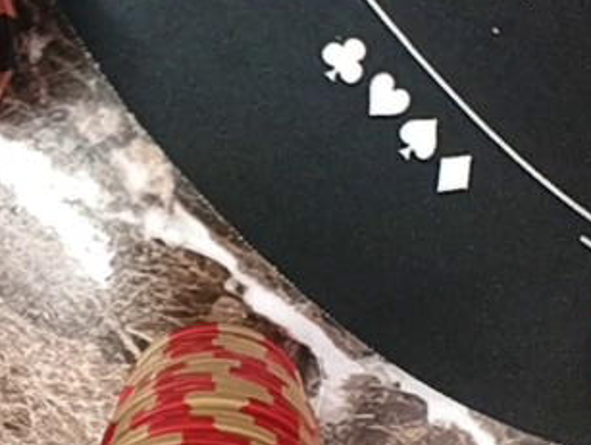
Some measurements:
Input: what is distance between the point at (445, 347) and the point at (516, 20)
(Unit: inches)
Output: about 2.8 inches
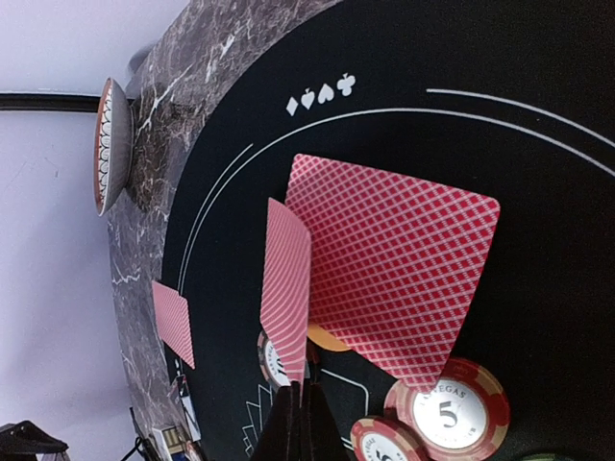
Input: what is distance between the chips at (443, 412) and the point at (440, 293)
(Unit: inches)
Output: about 1.5 inches
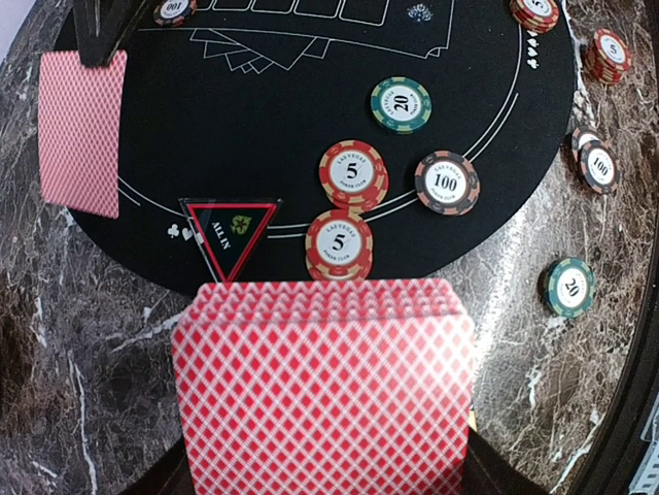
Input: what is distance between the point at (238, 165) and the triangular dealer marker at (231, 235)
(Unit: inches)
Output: about 1.8 inches
